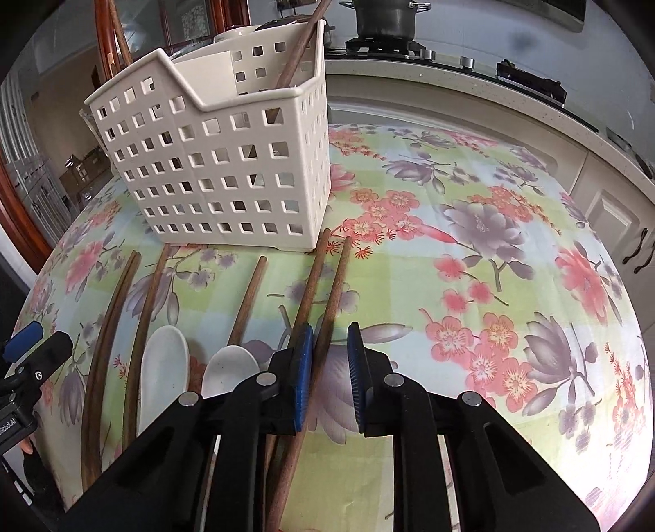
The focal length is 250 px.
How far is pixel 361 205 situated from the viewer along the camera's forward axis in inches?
8.09

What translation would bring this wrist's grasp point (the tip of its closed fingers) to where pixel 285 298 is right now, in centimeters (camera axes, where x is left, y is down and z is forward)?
(2.8, -2.0, 2.3)

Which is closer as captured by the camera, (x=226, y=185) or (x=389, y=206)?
(x=226, y=185)

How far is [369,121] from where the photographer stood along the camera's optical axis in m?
0.553

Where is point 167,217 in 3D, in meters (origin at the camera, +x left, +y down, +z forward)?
(0.122, -0.040, 0.160)

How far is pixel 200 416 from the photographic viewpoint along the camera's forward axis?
5.9 centimetres

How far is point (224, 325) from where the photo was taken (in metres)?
0.142

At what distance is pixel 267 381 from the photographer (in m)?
0.075

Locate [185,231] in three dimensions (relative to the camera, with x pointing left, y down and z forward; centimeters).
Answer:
(11.0, -3.0, 17.0)

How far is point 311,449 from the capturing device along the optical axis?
97mm

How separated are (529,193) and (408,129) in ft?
0.658

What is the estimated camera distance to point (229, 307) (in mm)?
150

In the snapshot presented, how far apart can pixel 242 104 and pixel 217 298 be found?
0.118 m

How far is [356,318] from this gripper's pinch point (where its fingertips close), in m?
0.021

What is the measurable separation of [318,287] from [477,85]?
0.500 meters

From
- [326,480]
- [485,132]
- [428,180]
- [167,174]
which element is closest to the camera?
[326,480]

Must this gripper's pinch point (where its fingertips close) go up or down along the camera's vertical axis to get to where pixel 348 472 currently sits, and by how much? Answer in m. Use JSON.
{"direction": "down", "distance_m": 0.057}

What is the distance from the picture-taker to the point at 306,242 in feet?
0.539

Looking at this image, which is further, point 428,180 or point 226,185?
point 428,180

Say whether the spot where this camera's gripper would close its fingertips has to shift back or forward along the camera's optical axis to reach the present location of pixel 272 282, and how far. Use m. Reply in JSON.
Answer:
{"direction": "forward", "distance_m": 0.031}

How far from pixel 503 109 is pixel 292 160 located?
1.669 feet

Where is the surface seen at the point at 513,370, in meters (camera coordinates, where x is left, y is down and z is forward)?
(-0.107, 0.058, 0.109)

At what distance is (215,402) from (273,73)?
0.196 metres

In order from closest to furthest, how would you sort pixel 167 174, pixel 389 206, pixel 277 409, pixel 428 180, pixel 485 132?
pixel 277 409 → pixel 167 174 → pixel 389 206 → pixel 428 180 → pixel 485 132

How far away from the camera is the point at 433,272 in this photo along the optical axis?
158 millimetres

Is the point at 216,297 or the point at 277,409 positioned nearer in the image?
the point at 277,409

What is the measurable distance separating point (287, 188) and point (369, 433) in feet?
0.393
